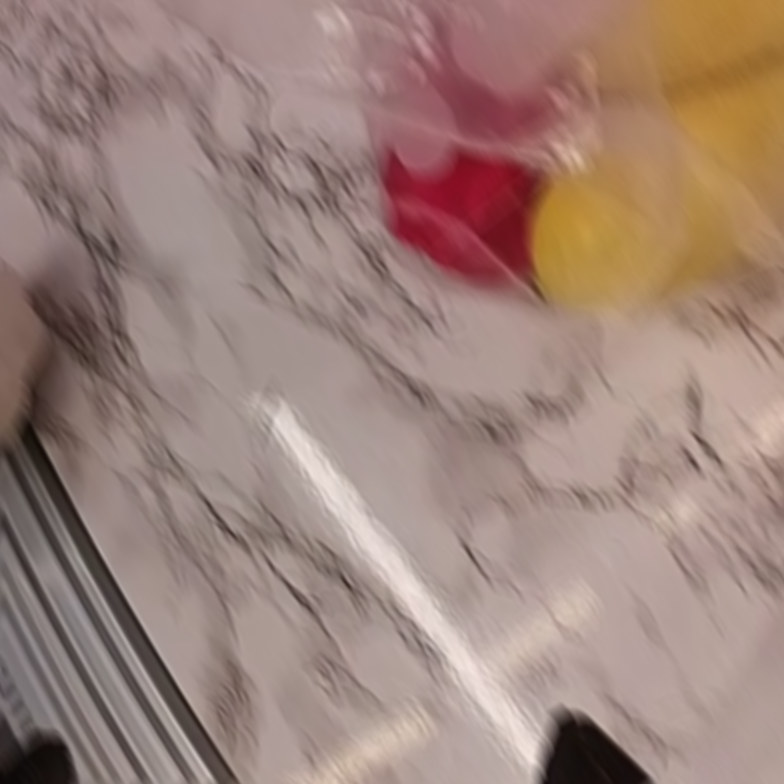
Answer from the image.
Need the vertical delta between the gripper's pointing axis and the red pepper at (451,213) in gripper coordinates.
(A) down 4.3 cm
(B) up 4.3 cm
B
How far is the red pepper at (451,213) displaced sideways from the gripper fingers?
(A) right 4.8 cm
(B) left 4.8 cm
A
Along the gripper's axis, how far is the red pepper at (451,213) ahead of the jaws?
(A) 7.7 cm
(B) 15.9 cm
B
